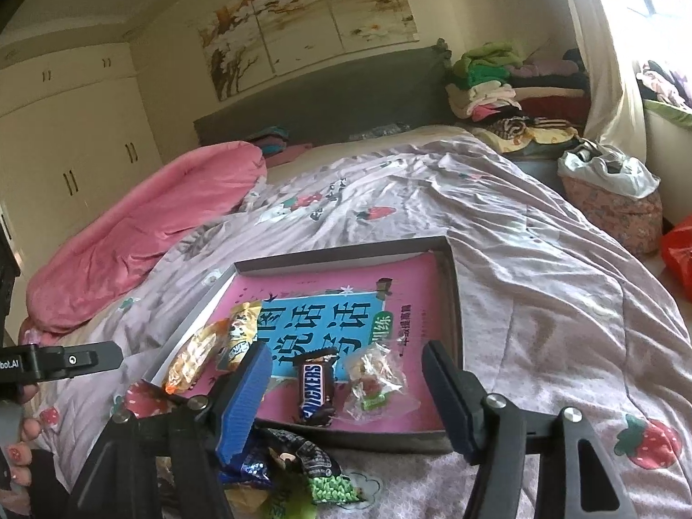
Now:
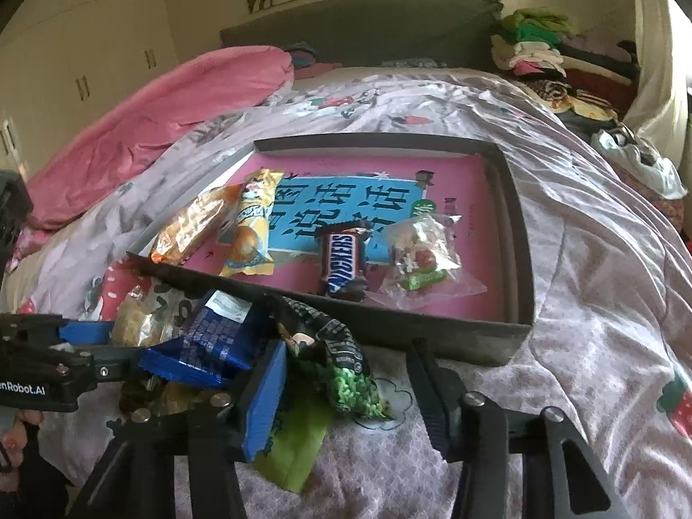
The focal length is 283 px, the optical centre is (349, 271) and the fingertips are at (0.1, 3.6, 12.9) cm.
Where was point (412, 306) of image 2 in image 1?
[369, 420]
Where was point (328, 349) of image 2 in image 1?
[303, 465]
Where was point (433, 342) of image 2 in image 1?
[388, 445]
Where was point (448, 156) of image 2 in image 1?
[405, 258]
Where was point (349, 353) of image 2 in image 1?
[319, 466]
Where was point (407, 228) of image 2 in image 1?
[358, 361]
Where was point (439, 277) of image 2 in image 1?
[383, 401]
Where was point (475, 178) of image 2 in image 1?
[429, 278]
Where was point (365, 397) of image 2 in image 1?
[338, 490]
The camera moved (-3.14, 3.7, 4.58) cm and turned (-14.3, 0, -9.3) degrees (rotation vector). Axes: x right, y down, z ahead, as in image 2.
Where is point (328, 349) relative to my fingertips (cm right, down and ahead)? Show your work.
Match in image 1: (303, 465)
Lens distortion: too large to triangulate
Estimated depth ≈ 11.1 cm
Right of the camera = (x − centre x) × depth / focal length = (328 − 349) × 11.1 / 283 = -0.8 cm
Down from the camera = (y − centre y) × depth / focal length = (349 − 271) × 11.1 / 283 = 3.1 cm
From the fingertips = (right, down, depth) − fingertips = (-0.8, 3.1, 11.1) − (0.1, 3.6, 12.9) = (-0.9, -0.5, -1.8) cm
If I closed now, would that point be between the fingertips? yes
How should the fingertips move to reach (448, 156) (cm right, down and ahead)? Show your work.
Match in image 1: (405, 258)
Lens distortion: too large to triangulate
Estimated depth ≈ 27.0 cm
Right of the camera ≈ 10.6 cm
Down from the camera ≈ -12.2 cm
From the fingertips = (right, down, depth) − fingertips = (10.6, -12.2, 27.0) − (0.1, 3.6, 12.9) = (10.5, -15.8, 14.1) cm
If I closed now, would that point be between the fingertips? no
